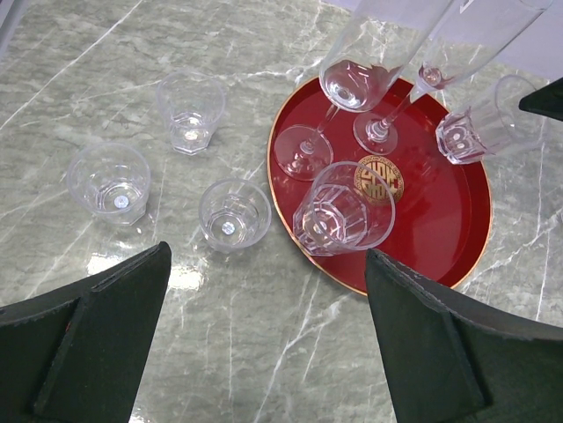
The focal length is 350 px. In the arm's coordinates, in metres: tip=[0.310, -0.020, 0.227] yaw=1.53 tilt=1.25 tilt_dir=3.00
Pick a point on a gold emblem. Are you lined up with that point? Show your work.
Gold emblem: pixel (366, 182)
Going straight down, the gripper lands at: (215, 303)
Gap right in the picture ~ 0.131 m
Gap up in the picture ~ 0.112 m
Picture right, in the arm's axes = (cos(yaw), sin(yaw)) = (cos(1.53), sin(1.53)) = (0.041, 0.999)
Picture up, in the arm's axes = (-sin(yaw), cos(yaw)) = (-0.999, 0.041)
Move = gap right * picture right + gap up * picture up = 0.131 * (0.041, 0.999) + 0.112 * (-0.999, 0.041) = (-0.107, 0.135) m
Goal = tip + move = (0.310, -0.020) + (-0.107, 0.135) = (0.203, 0.115) m
Length of the move = sqrt((-0.107)**2 + 0.135**2) = 0.172 m
Lined up (within 0.02 m)? 0.172 >= 0.02, so no
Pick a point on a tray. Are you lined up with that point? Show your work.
Tray: pixel (438, 237)
Going straight down, the gripper lands at: (215, 303)
Gap right in the picture ~ 0.272 m
Gap up in the picture ~ 0.090 m
Picture right, in the arm's axes = (cos(yaw), sin(yaw)) = (cos(1.53), sin(1.53)) = (0.041, 0.999)
Picture up, in the arm's axes = (-sin(yaw), cos(yaw)) = (-0.999, 0.041)
Move = gap right * picture right + gap up * picture up = 0.272 * (0.041, 0.999) + 0.090 * (-0.999, 0.041) = (-0.079, 0.275) m
Goal = tip + move = (0.310, -0.020) + (-0.079, 0.275) = (0.231, 0.255) m
Length of the move = sqrt((-0.079)**2 + 0.275**2) = 0.286 m
Lined up (within 0.02 m)? 0.286 >= 0.02, so no
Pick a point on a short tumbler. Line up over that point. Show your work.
Short tumbler: pixel (108, 175)
Going straight down, the gripper lands at: (215, 303)
Gap right in the picture ~ -0.118 m
Gap up in the picture ~ 0.120 m
Picture right, in the arm's axes = (cos(yaw), sin(yaw)) = (cos(1.53), sin(1.53)) = (0.041, 0.999)
Picture up, in the arm's axes = (-sin(yaw), cos(yaw)) = (-0.999, 0.041)
Move = gap right * picture right + gap up * picture up = -0.118 * (0.041, 0.999) + 0.120 * (-0.999, 0.041) = (-0.125, -0.113) m
Goal = tip + move = (0.310, -0.020) + (-0.125, -0.113) = (0.185, -0.133) m
Length of the move = sqrt((-0.125)**2 + (-0.113)**2) = 0.169 m
Lined up already (within 0.02 m)? 0.169 >= 0.02, so no
